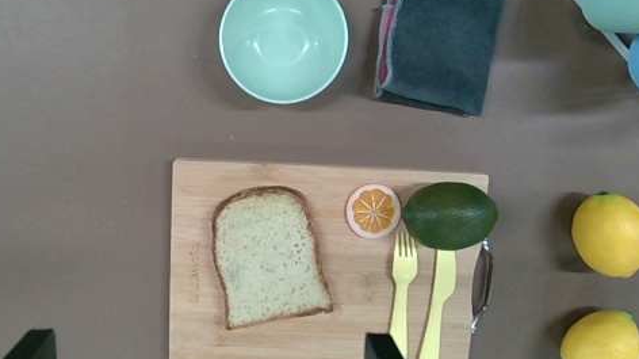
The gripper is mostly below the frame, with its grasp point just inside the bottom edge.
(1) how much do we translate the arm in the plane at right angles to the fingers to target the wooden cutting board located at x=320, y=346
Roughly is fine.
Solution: 4 inches right, then 8 inches down.
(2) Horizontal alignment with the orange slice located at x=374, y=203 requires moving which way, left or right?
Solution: Right.
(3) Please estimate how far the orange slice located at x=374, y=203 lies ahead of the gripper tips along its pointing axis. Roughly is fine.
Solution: ~15 inches.
